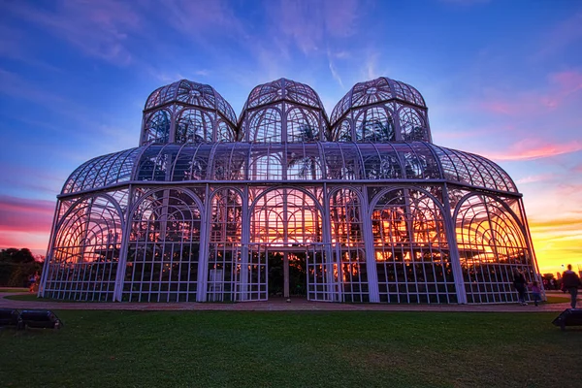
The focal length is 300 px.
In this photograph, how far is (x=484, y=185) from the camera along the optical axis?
70.3ft

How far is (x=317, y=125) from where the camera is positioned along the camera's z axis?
32969 mm

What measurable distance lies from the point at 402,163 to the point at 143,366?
62.7 feet

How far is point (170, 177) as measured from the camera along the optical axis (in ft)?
68.3

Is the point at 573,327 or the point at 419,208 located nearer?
the point at 573,327

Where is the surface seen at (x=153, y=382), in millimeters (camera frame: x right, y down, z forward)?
(-2862, 3934, 6211)

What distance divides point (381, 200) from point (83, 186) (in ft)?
71.7

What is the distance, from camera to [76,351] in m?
8.38

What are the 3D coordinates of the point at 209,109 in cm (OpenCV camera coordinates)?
(-894, -926, 3250)

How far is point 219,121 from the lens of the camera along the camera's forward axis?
109 feet

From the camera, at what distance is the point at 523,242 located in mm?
21672

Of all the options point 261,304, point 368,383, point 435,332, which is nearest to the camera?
point 368,383

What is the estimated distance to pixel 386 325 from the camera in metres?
11.1

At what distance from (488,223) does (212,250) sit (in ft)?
62.1

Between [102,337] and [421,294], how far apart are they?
54.7 feet

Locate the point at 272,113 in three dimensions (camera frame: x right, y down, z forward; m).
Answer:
(-2.05, -8.77, 32.25)

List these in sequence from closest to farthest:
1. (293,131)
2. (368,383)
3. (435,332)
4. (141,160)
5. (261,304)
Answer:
(368,383), (435,332), (261,304), (141,160), (293,131)

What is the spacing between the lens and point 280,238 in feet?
74.3

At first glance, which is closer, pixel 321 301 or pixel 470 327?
pixel 470 327

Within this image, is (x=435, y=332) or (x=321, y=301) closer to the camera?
(x=435, y=332)

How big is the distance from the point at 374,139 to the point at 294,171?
1303 cm

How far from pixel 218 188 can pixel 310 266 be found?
8.31 metres

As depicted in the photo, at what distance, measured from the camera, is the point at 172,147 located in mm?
22875
